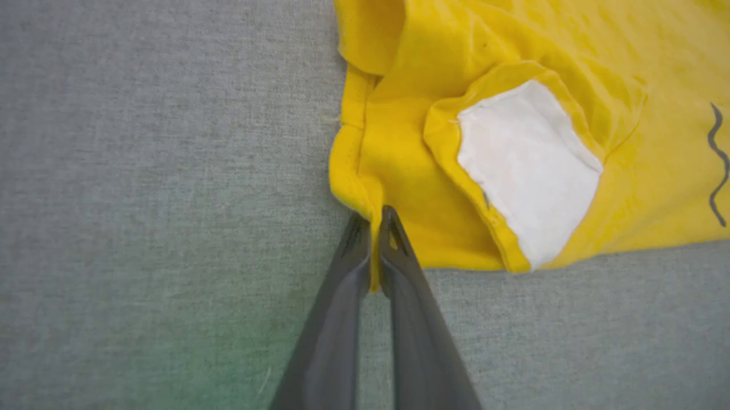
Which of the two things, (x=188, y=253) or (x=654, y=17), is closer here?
(x=188, y=253)

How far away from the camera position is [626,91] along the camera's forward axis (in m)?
0.120

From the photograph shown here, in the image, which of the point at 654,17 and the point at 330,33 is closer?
the point at 330,33

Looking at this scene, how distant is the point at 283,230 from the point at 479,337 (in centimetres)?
7.9

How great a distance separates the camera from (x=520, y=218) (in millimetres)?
93

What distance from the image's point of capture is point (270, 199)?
0.310 feet

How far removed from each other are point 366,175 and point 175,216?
6.4 cm

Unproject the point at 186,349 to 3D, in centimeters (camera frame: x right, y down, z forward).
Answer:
(-5.5, 4.8, 8.3)

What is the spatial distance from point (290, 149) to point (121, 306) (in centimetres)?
7.2

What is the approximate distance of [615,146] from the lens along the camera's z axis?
11.8 cm

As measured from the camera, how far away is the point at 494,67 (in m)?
0.102

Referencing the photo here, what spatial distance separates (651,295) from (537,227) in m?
0.077

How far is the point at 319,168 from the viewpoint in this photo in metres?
0.099

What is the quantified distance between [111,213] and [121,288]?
24mm

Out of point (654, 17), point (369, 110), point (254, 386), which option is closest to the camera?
point (254, 386)

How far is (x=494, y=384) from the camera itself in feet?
0.320

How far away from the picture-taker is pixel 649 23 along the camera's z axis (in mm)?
141

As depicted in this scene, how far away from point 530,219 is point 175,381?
0.124m

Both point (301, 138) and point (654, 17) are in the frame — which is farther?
point (654, 17)

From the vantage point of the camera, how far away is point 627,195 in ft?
0.374

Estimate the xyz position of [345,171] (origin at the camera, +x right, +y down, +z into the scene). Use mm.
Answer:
(-7, -8, 98)

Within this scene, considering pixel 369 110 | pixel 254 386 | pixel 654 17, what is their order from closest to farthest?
pixel 254 386 < pixel 369 110 < pixel 654 17

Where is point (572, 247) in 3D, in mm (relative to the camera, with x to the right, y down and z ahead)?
(76, 19, 101)
